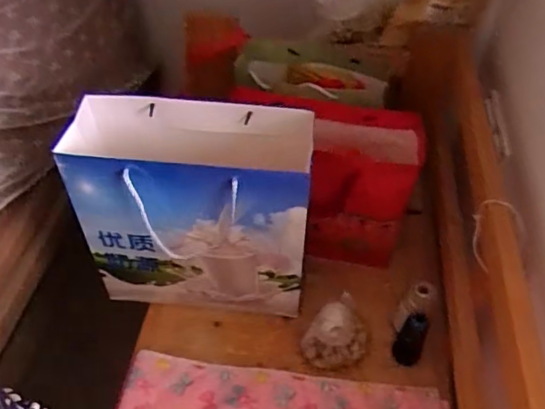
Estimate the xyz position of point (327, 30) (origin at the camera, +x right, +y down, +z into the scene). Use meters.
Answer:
(0.104, -0.332, 1.002)

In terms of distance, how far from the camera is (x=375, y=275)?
975 millimetres

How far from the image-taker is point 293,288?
0.83 meters

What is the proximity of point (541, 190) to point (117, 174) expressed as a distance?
1013mm

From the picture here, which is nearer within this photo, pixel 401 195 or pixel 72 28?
pixel 401 195

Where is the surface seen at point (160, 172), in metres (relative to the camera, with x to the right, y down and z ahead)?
(-0.145, -0.041, 0.679)

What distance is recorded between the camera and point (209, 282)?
0.84 meters

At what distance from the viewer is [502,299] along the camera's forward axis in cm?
69.7

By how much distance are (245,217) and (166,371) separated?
29.2 cm

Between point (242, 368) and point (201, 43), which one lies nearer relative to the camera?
point (242, 368)

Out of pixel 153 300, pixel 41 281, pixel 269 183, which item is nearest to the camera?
pixel 269 183

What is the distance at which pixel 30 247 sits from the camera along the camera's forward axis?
0.97 m

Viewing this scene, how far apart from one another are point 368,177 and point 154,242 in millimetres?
340

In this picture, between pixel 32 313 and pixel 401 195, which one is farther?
pixel 32 313

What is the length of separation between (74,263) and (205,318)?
311 mm

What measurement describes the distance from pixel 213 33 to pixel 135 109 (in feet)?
1.04

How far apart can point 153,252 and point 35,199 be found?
280mm

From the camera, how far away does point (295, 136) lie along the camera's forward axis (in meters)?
0.75

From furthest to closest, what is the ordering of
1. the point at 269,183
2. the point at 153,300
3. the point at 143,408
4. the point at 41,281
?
the point at 41,281 → the point at 153,300 → the point at 143,408 → the point at 269,183

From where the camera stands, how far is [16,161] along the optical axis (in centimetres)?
81.9

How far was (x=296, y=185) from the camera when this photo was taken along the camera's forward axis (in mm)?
657

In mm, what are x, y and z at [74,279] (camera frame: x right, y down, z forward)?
(-386, 146, 1024)

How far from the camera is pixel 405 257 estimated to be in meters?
0.99
